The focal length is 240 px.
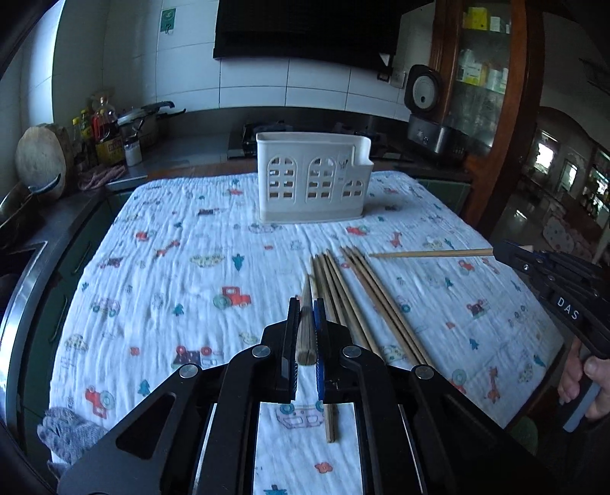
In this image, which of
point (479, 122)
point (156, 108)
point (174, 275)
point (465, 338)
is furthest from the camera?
point (479, 122)

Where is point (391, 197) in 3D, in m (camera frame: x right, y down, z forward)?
(0.202, -0.118, 0.533)

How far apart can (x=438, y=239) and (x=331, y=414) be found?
36.8cm

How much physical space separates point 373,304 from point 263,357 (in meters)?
0.23

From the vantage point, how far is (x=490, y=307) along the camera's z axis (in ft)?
0.91

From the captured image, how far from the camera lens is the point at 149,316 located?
226 millimetres

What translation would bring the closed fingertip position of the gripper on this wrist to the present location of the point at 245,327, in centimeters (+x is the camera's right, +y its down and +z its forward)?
(-6.7, 5.3, 10.7)

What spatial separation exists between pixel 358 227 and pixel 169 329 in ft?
1.10

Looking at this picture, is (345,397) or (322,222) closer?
(345,397)

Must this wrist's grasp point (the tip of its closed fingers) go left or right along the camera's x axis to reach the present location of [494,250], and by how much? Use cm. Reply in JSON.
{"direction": "right", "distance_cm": 16.7}

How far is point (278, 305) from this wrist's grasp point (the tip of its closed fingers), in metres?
0.14

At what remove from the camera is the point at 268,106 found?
39.70 inches

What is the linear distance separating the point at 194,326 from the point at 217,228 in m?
0.19

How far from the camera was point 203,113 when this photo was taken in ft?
3.01

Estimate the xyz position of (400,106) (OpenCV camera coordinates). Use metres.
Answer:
(0.557, -0.842, 1.153)

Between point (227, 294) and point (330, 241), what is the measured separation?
178mm

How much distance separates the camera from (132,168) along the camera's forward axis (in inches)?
24.71

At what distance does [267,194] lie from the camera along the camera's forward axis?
1.197 feet

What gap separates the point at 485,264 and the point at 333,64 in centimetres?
113.5

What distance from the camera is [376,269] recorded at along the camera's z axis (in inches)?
12.87

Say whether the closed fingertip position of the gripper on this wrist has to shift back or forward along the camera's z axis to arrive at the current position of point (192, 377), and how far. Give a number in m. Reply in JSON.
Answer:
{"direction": "back", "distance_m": 0.073}

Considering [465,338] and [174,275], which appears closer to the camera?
[465,338]

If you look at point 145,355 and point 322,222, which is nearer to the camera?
point 145,355

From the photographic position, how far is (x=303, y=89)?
992 millimetres

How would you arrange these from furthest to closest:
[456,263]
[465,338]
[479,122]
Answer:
[479,122] → [456,263] → [465,338]

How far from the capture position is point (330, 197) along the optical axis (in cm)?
38.7

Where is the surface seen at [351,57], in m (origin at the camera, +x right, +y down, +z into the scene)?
(0.214, -0.931, 0.867)
